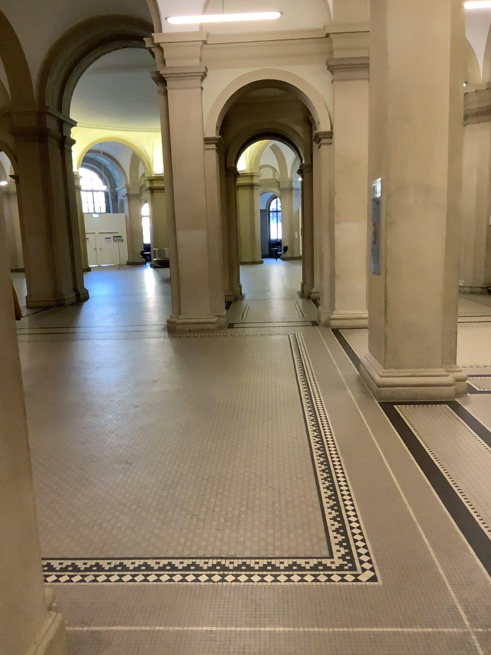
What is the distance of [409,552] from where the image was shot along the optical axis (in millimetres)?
2705

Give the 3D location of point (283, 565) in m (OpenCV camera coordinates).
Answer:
(0.19, 1.19, 2.64)

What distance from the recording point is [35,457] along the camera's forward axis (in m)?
3.99

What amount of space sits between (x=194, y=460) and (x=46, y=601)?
75.2 inches

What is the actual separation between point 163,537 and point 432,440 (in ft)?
7.23

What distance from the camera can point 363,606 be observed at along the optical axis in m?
2.34

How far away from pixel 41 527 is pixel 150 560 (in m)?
0.74

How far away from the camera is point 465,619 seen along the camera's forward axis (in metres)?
2.25

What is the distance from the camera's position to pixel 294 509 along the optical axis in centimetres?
317

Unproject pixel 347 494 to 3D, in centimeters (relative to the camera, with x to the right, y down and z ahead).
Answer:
(63, 106, 332)

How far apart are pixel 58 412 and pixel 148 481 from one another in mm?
1765

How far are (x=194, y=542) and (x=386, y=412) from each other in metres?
2.45

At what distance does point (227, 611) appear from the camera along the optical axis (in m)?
2.34

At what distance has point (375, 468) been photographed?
12.0 ft

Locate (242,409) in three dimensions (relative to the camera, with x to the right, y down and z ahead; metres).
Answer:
(-0.01, 0.81, 4.95)

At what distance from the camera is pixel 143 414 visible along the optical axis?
16.0 feet

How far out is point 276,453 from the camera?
399cm
